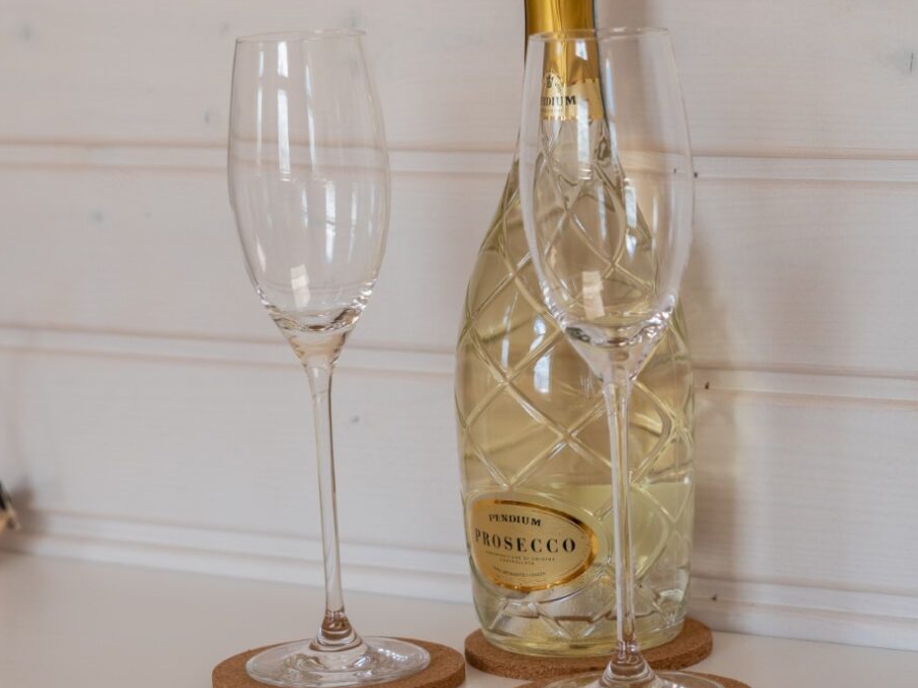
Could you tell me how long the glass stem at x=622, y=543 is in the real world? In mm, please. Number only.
111
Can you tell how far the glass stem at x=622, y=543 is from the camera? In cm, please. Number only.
89.1
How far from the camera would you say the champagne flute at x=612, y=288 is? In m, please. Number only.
0.876
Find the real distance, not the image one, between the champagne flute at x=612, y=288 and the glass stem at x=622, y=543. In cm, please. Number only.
9.1
